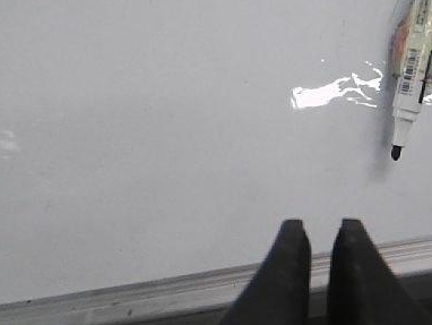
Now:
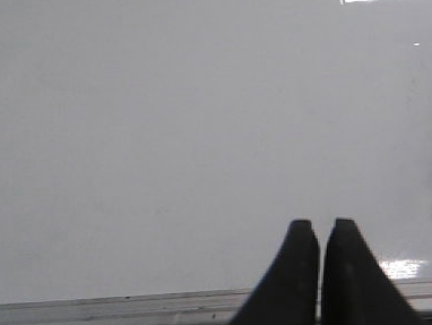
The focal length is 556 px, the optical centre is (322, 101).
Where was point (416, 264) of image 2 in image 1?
hidden
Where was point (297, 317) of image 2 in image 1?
on the gripper
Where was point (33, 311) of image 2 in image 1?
out of view
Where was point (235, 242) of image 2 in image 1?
[146, 230]
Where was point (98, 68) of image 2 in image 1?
out of view
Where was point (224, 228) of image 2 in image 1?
[131, 215]
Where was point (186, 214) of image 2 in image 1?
[83, 204]
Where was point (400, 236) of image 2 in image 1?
[331, 205]
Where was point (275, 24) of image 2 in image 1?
out of view
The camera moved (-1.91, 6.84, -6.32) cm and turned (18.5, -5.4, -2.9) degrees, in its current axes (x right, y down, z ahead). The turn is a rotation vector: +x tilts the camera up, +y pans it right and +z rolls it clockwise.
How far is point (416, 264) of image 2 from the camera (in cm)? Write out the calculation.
Same point in image 1: hidden, so can't triangulate
Depth by eye ≈ 31.8 cm
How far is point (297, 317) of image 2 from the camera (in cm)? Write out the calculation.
Same point in image 1: it moves with the camera, so can't triangulate
Depth by eye ≈ 7.7 cm
